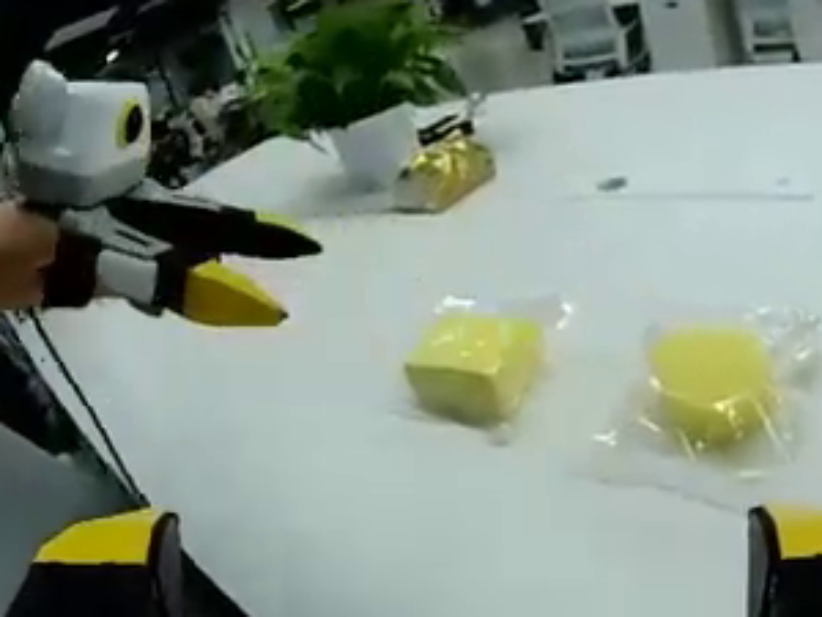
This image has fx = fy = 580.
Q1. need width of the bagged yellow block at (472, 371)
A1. 9.6cm

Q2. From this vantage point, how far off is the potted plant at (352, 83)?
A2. It's 89.2cm away.

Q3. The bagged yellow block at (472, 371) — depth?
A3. I'd say 38.8cm.

